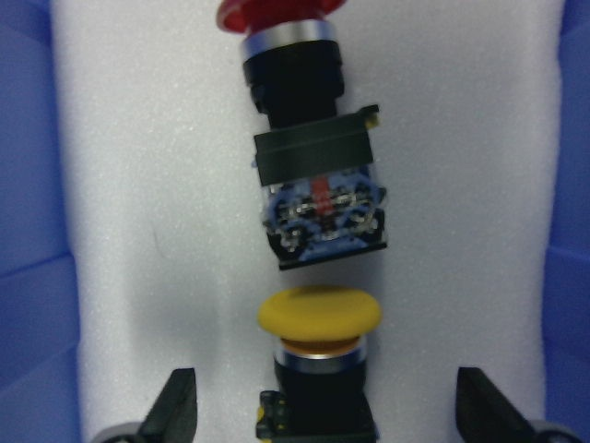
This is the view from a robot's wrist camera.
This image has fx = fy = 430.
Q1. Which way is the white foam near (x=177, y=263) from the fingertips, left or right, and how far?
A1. About 6 cm left.

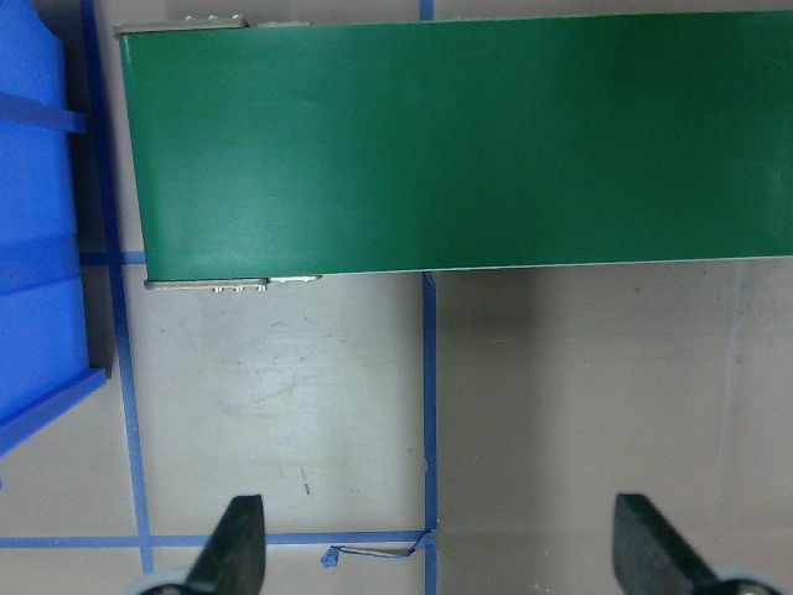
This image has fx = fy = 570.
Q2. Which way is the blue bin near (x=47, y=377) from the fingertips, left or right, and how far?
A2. About 25 cm left.

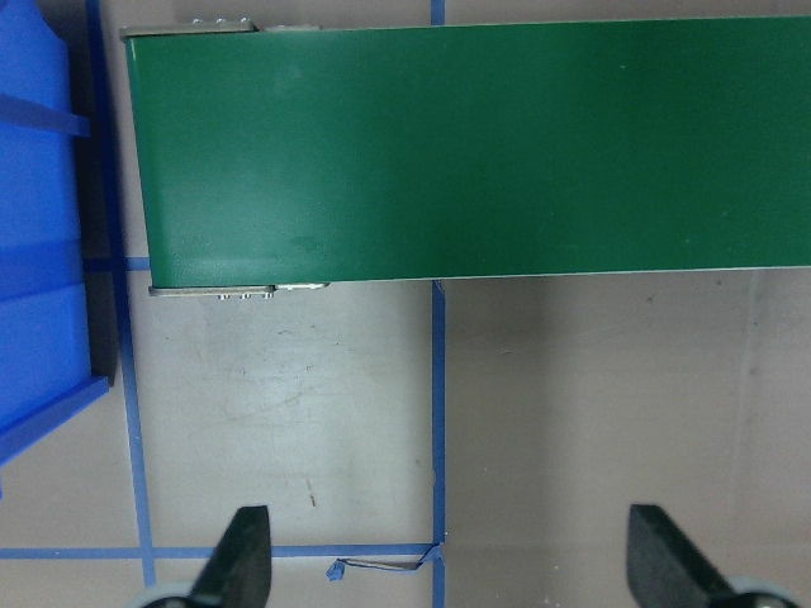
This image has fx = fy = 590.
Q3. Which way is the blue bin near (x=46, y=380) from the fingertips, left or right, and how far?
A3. About 25 cm left.

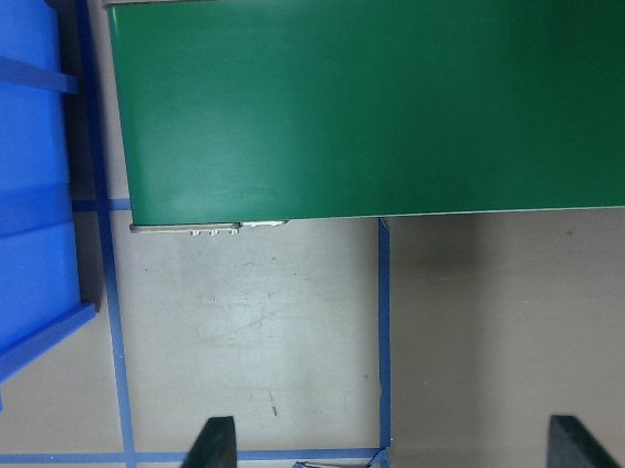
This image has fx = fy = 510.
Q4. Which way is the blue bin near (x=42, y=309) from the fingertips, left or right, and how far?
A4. About 25 cm left.

